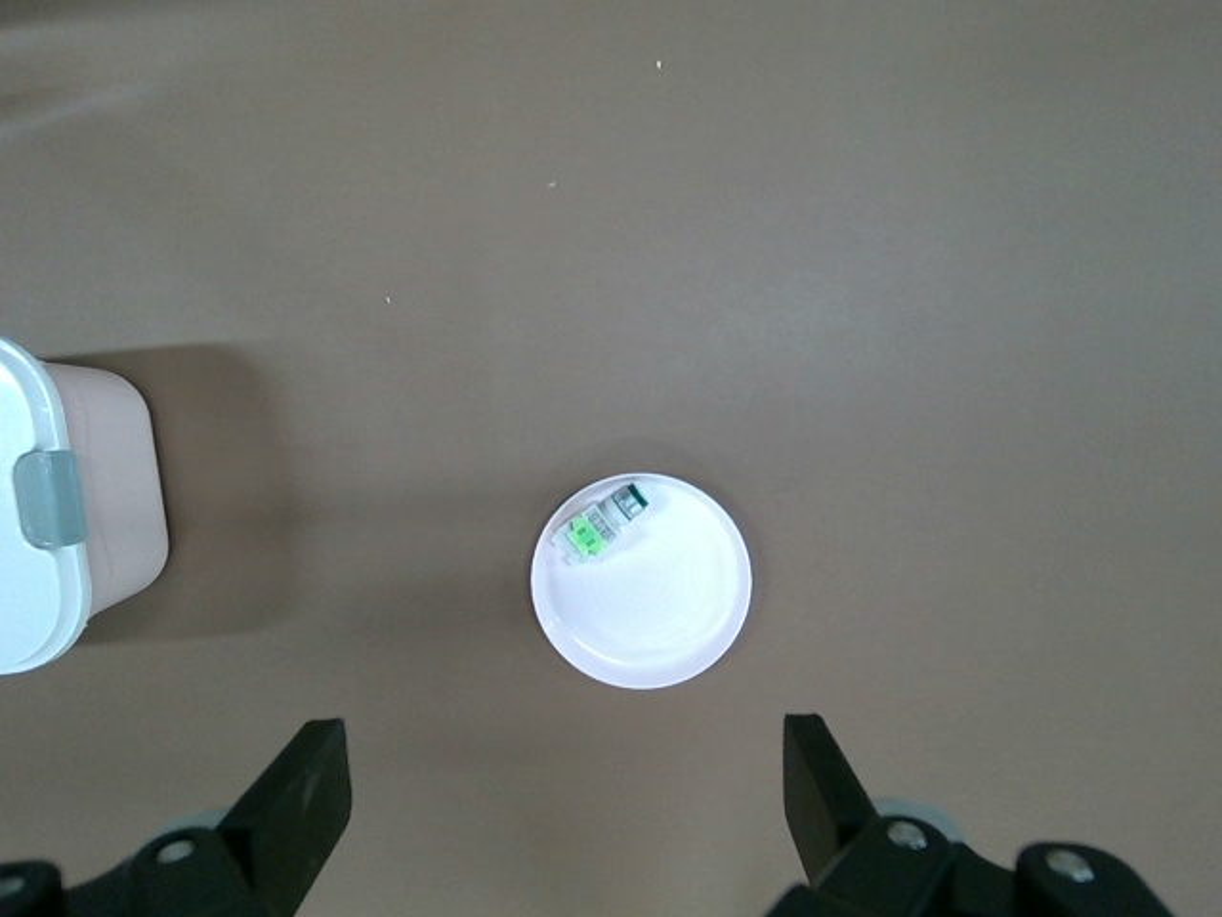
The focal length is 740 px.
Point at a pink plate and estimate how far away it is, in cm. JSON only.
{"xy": [659, 619], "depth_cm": 63.4}
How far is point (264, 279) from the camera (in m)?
0.62
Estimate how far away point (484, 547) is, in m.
0.64
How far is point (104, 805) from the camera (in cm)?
68.0
